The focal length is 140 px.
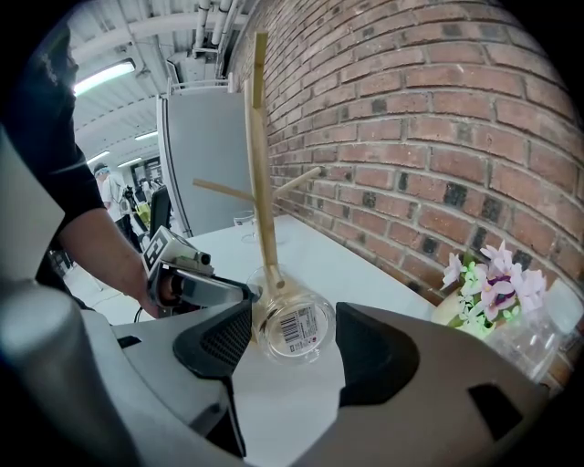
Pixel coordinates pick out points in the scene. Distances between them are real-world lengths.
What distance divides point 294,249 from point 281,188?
12.37 inches

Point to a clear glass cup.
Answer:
(292, 326)

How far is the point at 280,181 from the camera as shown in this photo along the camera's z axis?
0.725 meters

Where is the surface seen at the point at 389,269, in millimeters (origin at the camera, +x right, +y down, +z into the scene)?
(261, 93, 328)

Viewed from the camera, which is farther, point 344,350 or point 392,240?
point 392,240

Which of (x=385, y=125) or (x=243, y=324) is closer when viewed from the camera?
(x=243, y=324)

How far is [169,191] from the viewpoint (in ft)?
2.024

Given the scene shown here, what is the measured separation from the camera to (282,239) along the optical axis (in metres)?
0.507

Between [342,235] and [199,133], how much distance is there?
36.32 inches

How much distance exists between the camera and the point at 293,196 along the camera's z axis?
2.169 feet

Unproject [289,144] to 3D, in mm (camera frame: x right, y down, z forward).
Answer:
(-17, -411, 557)

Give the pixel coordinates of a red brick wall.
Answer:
[437,137]

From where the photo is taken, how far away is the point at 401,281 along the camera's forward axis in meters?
0.300

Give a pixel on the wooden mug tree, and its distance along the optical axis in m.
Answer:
(261, 163), 0.125 m

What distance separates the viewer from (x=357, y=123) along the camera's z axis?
0.281 m

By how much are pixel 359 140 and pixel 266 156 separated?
311 millimetres

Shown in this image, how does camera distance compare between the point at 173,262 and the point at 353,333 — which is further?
the point at 173,262

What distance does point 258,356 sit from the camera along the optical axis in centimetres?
17.3

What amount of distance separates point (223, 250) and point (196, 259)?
27.1 centimetres

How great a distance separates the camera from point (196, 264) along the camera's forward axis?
0.188m
